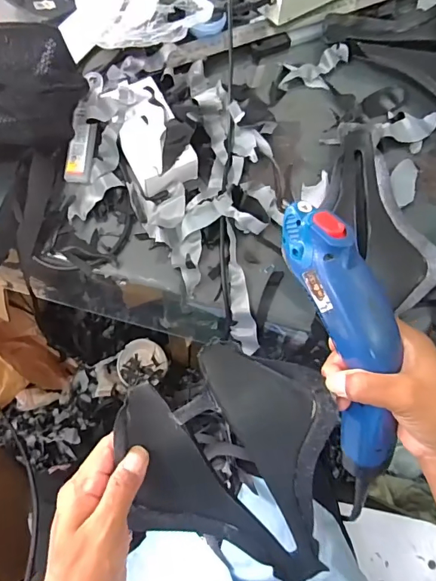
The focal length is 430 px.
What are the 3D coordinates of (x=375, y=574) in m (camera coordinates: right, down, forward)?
(0.207, 0.376, 0.553)

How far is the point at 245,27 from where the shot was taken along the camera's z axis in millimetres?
564

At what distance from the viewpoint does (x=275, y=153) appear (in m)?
0.512

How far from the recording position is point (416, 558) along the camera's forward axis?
56.0 centimetres

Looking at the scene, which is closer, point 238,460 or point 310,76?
point 238,460

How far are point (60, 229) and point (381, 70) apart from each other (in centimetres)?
43.5

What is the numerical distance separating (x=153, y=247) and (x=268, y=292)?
0.130m

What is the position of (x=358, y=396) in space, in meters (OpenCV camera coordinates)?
(0.091, 0.070, 0.280)

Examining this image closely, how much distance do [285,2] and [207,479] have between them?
1.747 feet

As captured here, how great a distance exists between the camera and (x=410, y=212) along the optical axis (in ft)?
1.638

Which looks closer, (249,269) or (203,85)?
(249,269)

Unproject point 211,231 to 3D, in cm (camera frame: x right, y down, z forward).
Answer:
(-0.8, -6.2, 46.0)

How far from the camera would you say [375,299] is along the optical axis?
293mm

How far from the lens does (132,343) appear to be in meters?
1.023

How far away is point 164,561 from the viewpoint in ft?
1.643

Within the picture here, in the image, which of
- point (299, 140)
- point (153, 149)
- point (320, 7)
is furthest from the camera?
point (320, 7)

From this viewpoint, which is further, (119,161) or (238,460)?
(119,161)

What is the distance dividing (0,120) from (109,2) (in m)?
0.189

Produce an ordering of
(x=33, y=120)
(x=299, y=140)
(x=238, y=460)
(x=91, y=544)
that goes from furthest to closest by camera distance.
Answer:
1. (x=299, y=140)
2. (x=33, y=120)
3. (x=238, y=460)
4. (x=91, y=544)

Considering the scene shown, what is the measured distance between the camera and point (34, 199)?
0.429 meters

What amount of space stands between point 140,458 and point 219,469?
0.061 m

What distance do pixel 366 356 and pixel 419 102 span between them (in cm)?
40.7

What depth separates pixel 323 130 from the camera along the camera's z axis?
52.4cm
